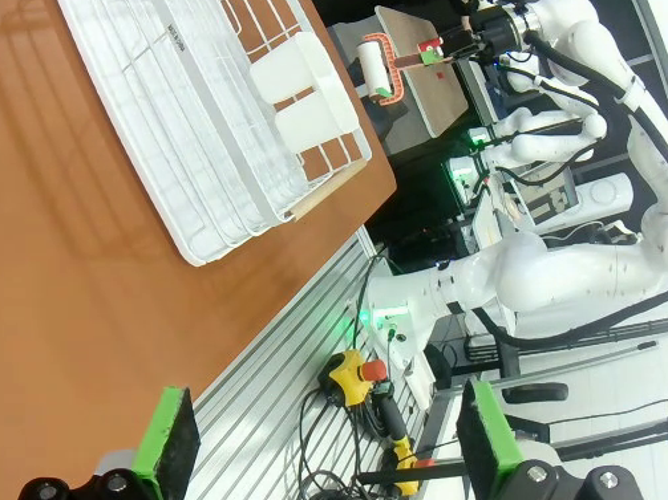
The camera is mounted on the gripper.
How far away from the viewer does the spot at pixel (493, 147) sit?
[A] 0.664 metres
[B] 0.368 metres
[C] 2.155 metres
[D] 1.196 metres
[C] 2.155 metres
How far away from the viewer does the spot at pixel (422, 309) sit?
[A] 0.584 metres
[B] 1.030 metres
[B] 1.030 metres
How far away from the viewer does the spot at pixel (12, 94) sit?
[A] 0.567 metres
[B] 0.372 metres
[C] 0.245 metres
[B] 0.372 metres
